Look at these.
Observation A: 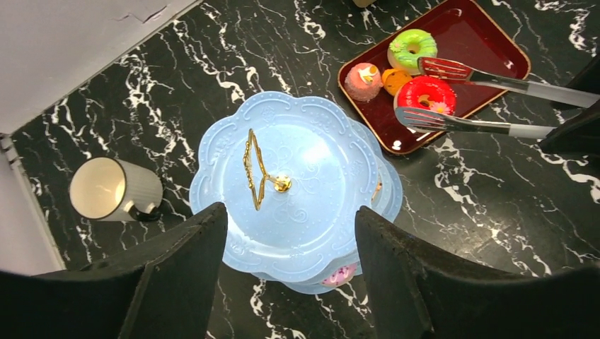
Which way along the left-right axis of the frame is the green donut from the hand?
Right

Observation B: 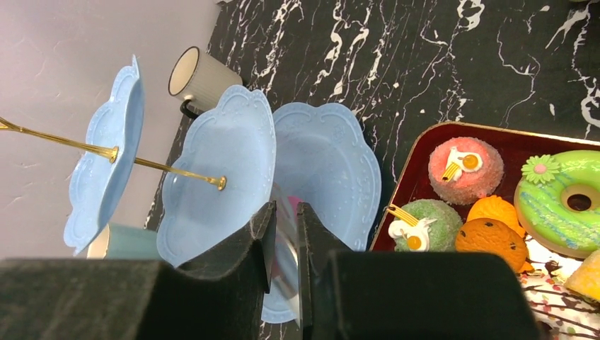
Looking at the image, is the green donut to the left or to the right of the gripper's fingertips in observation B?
Right

